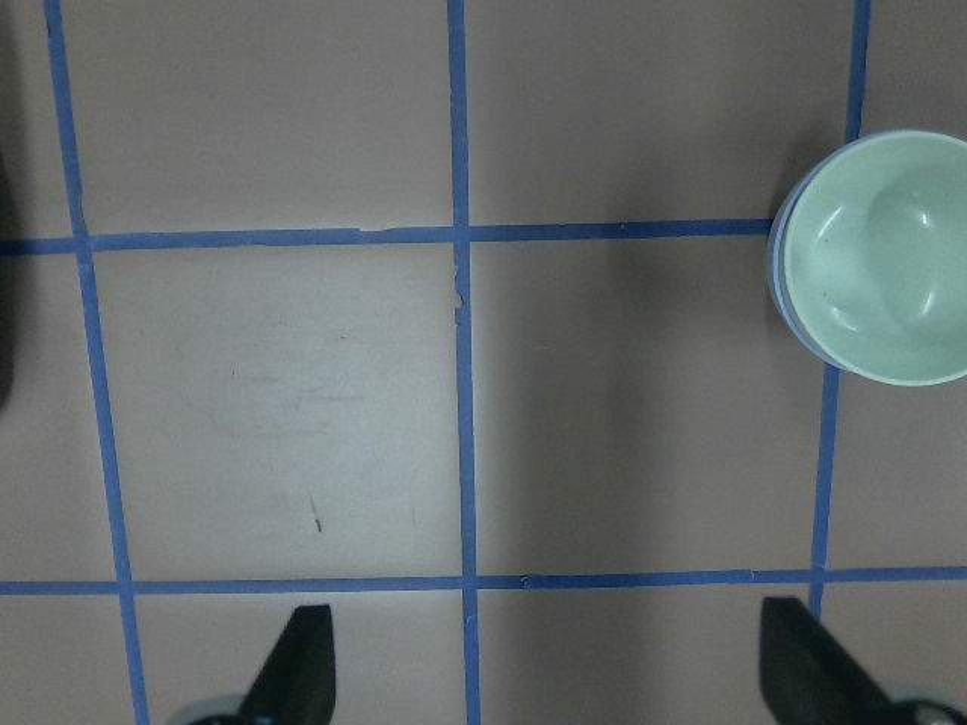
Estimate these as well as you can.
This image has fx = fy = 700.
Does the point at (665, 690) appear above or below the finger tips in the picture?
below

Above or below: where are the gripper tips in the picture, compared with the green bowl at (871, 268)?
below

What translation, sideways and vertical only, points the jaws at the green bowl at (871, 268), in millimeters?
right: 220 millimeters; up: 86 millimeters

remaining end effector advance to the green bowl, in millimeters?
about 281 millimeters

